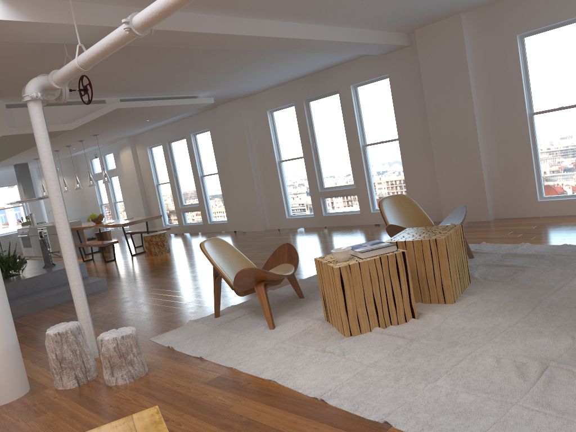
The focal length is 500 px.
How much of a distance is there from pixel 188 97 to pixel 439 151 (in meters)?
4.21

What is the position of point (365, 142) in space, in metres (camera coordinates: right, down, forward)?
(1.30, -1.23, 8.33)

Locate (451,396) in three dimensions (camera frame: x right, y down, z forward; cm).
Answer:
(81, 89, 247)

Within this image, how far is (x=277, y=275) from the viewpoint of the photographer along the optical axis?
4.04 m

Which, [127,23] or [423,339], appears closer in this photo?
[127,23]

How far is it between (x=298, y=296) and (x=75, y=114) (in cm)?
450

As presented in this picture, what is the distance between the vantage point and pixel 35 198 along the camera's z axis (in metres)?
13.1

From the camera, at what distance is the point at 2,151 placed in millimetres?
7890

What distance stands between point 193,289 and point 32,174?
1208 centimetres

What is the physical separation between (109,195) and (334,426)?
45.9 feet

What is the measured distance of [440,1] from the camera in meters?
5.80

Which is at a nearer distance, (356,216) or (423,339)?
(423,339)

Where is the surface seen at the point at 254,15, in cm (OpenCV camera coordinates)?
(-34, -202, 503)

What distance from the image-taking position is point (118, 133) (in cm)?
1052

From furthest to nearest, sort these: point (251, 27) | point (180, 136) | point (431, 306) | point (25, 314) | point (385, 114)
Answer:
point (180, 136) → point (385, 114) → point (25, 314) → point (251, 27) → point (431, 306)

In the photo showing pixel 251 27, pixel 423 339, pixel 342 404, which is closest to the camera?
pixel 342 404

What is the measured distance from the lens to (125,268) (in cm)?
867

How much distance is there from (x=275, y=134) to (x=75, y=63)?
6.36 m

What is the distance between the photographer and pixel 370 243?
3.80 metres

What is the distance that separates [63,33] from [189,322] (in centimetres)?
265

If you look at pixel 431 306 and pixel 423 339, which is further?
pixel 431 306

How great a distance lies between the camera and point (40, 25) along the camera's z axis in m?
3.74

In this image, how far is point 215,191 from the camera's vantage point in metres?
11.5
